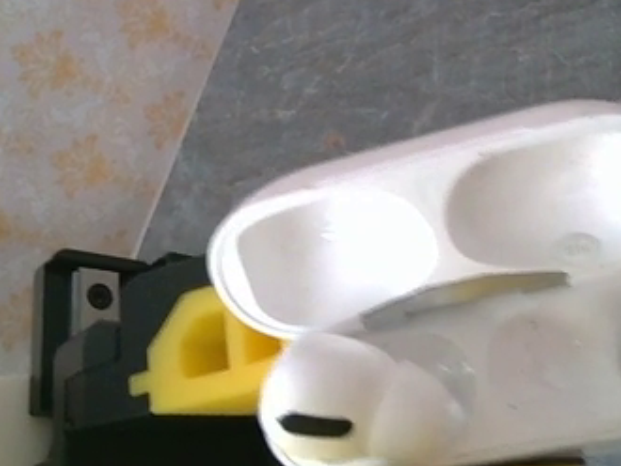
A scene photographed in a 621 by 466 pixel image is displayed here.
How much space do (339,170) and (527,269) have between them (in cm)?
2.7

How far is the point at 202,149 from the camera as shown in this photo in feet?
2.00

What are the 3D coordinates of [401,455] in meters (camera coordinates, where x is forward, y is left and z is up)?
(0.095, -0.012, -0.029)

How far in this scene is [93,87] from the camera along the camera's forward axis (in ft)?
2.15

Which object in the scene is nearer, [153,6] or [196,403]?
[196,403]

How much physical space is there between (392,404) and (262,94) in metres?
0.50

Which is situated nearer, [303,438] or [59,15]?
[303,438]

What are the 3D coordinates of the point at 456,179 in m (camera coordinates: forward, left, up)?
(0.088, -0.018, 0.006)

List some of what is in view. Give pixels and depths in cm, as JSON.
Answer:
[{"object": "white charging case", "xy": [557, 384], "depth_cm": 9.7}]

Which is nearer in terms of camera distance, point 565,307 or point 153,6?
point 565,307

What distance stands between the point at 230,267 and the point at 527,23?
376mm

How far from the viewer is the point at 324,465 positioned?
0.316 feet

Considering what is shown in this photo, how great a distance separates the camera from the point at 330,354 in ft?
0.31

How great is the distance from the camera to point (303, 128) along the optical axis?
53.3 cm

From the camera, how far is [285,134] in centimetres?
54.6

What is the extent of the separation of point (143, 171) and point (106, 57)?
11.0 cm

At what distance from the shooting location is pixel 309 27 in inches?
22.01

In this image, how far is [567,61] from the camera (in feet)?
1.30
